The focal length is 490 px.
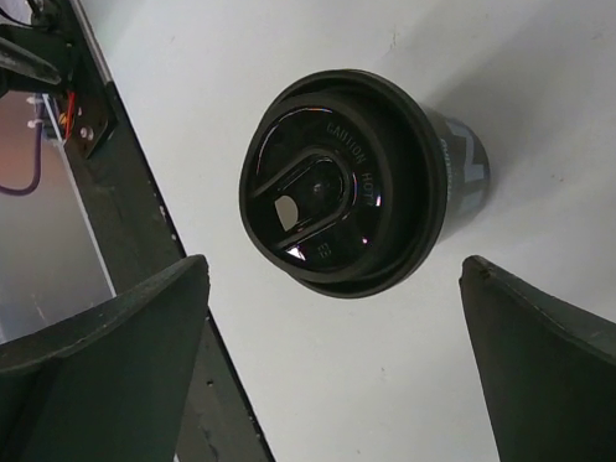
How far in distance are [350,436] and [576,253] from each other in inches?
7.61

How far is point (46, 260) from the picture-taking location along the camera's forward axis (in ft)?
1.99

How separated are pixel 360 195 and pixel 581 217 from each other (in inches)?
4.90

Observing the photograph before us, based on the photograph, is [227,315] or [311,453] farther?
[227,315]

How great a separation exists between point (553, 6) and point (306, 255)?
0.556ft

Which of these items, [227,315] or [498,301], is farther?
[227,315]

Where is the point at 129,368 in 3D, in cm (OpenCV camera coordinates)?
(-3.4, 2.6, 9.6)

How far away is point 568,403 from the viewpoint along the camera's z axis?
79 millimetres

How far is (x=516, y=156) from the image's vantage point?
0.788 ft

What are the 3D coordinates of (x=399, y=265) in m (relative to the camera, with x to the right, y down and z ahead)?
(0.034, 0.013, 0.179)

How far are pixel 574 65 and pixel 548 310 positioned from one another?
172 millimetres

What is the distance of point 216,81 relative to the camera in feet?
1.25

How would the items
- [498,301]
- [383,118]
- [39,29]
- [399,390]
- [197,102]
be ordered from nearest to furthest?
[498,301] < [383,118] < [399,390] < [197,102] < [39,29]

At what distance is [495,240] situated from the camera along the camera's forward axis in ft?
0.83

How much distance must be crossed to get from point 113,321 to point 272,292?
270mm

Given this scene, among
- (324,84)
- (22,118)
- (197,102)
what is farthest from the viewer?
(22,118)

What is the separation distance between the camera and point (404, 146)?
6.45 inches

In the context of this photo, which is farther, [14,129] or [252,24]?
[14,129]

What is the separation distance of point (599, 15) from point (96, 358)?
9.49 inches

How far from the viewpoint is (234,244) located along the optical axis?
38.5 cm

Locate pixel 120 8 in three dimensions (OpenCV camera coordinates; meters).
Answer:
(-0.176, -0.210, 0.455)

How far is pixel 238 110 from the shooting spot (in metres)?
0.37

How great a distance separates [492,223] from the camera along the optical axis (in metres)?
0.25
